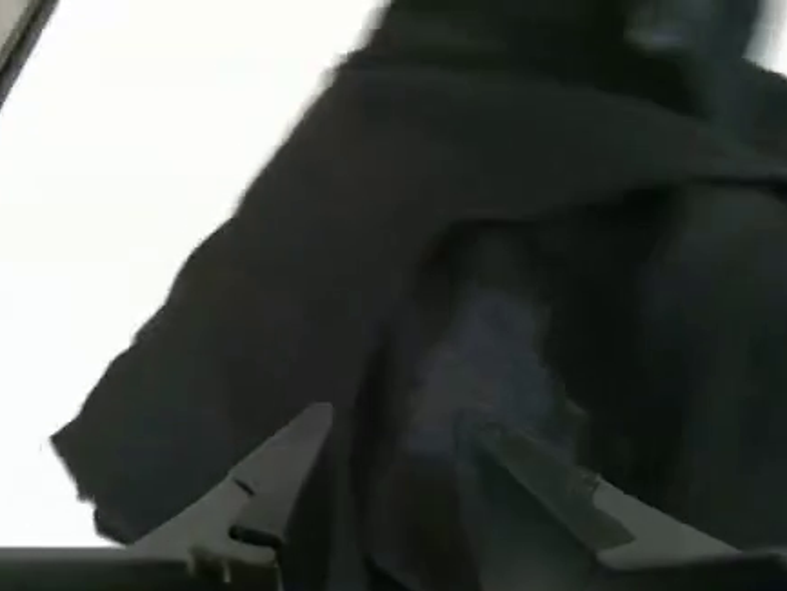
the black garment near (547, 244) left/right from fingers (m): 0.06 right
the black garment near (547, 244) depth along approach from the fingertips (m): 0.11
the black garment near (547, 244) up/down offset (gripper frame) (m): 0.01 up
